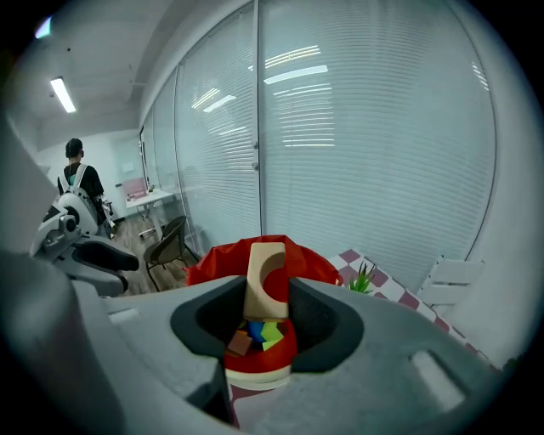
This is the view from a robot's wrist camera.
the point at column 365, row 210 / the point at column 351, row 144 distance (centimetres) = 26.2
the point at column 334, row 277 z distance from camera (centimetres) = 12.9
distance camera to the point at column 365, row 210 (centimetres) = 44.4
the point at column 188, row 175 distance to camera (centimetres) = 103.2
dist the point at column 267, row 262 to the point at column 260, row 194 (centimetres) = 59.2
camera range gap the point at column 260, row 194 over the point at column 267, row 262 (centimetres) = 57.1
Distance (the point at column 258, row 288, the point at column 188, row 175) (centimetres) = 126.9
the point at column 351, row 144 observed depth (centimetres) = 39.7
